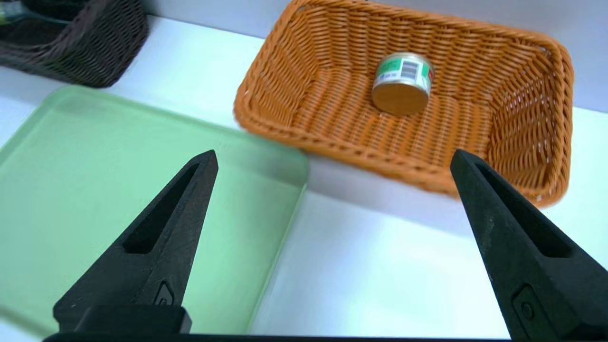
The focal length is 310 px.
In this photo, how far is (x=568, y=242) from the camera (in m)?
0.075

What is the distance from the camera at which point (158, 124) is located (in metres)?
0.401

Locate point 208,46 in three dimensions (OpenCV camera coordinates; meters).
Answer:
(-0.148, -0.190, 0.461)

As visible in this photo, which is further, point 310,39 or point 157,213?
point 310,39

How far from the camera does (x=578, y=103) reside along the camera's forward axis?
0.378 metres

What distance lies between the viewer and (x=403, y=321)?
286mm

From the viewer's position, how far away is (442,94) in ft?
1.232

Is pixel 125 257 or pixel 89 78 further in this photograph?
pixel 89 78

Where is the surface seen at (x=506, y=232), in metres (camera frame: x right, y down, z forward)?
(0.054, 0.016, 0.082)

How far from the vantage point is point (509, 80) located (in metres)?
0.332

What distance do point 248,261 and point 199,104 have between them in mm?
222

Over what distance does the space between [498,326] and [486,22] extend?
300 millimetres

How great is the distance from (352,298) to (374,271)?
3.4cm

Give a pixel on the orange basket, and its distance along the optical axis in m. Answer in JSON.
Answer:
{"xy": [334, 153], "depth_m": 0.270}

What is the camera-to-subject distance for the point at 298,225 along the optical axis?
1.091 ft

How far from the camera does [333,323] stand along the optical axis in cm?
28.8

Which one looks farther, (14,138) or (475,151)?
(14,138)

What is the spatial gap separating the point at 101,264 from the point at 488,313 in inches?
12.84

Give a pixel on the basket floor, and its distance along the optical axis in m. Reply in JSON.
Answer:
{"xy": [465, 130], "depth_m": 0.352}
